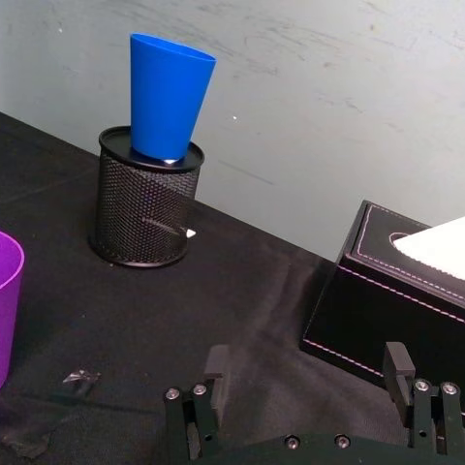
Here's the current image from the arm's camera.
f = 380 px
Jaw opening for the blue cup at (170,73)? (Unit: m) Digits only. 0.050
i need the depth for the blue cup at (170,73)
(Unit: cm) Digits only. 26.3
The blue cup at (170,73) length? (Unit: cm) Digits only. 9.4
